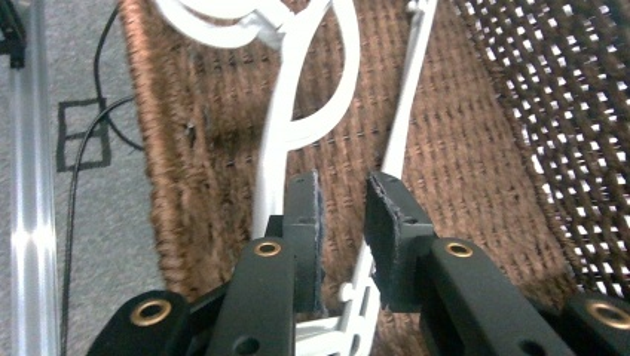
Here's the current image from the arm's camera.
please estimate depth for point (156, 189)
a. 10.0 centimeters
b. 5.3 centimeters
a
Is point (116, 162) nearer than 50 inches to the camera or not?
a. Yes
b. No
a
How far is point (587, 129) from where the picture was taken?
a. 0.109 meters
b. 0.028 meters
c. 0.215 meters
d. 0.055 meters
c
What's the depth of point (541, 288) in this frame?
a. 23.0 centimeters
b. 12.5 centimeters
a
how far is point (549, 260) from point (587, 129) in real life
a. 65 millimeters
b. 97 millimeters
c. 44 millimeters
b
